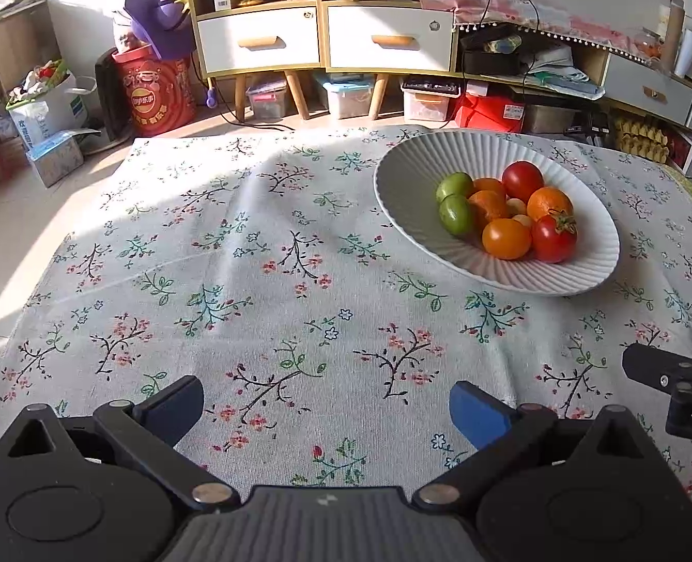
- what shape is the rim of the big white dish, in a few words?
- round with a scalloped edge
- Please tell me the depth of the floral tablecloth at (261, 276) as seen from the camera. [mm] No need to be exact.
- 277 millimeters
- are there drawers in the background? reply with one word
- yes
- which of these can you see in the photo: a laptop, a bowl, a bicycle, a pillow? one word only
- bowl
